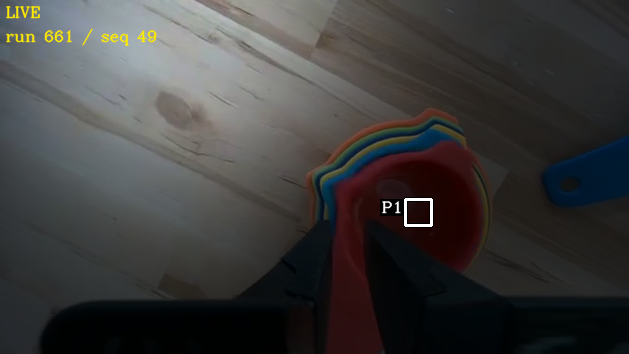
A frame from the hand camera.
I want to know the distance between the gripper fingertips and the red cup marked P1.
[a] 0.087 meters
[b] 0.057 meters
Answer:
b
